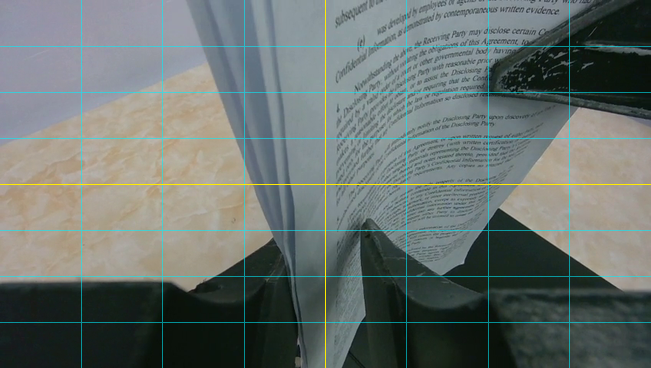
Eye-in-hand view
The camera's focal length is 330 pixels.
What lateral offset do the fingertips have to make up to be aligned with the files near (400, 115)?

2.8 cm to the right.

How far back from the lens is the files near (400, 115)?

13.5 cm.

